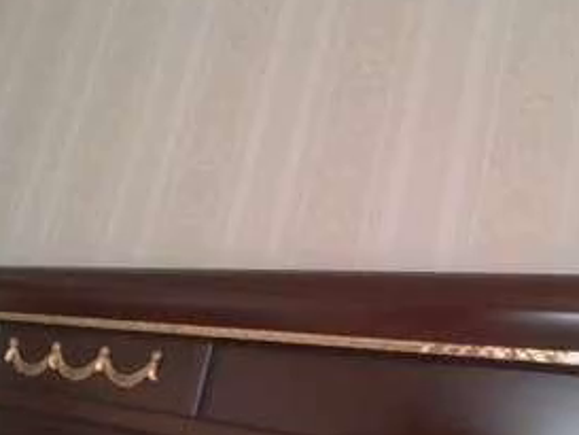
the surface at <90, 66> distance from lens: 59.4 in
the surface at <96, 378> to the surface at <544, 136> dist: 25.7 in
depth reading for the surface at <124, 315>: 44.0 in
camera depth of the surface at <404, 5>: 43.1 in
